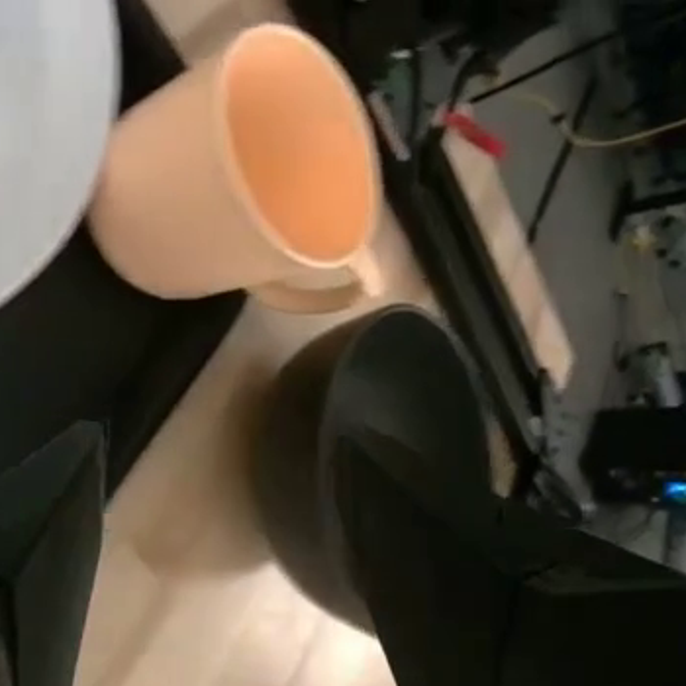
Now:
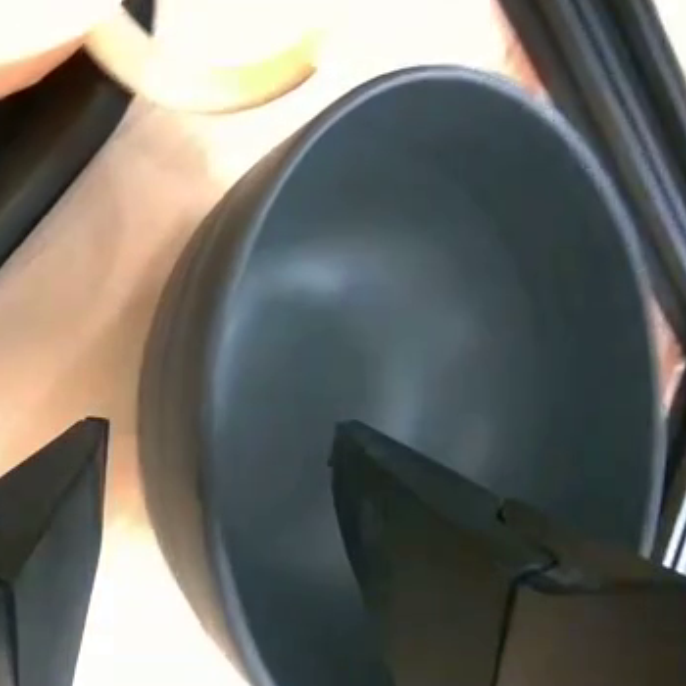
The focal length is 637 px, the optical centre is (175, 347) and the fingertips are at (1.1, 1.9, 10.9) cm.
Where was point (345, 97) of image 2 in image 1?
[366, 317]
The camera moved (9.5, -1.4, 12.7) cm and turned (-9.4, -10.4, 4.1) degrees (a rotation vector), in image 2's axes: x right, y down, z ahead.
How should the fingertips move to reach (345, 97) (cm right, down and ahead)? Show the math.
In image 1: (366, 317)
Lens distortion: small
With the camera's turn undone = (366, 317) rotated by (9.4, 10.4, -4.1) degrees = (501, 184)
Parallax in x = 501 - 345 = 156 px
Pixels from centre = 501 - 175 = 326 px
Depth = (focal length · move right - pixels from centre · move ahead) / parallax = (637 · 9.5 - 326 · 12.7) / 156 = (6051.5 - 4140.2) / 156 = 1911.3 / 156 = 12.3 cm
Right of the camera = (x - centre x) · depth / focal length = (345 - 175) · 12.3 / 637 = 3.3 cm
Down from the camera = (y - centre y) · depth / focal length = (97 - 347) · 12.3 / 637 = -4.8 cm
From the fingertips = (right, down, depth) - fingertips = (3.3, -4.8, 12.3) - (1.1, 1.9, 10.9) = (2.2, -6.7, 1.4) cm
Would closing now pinch that exact spot? no
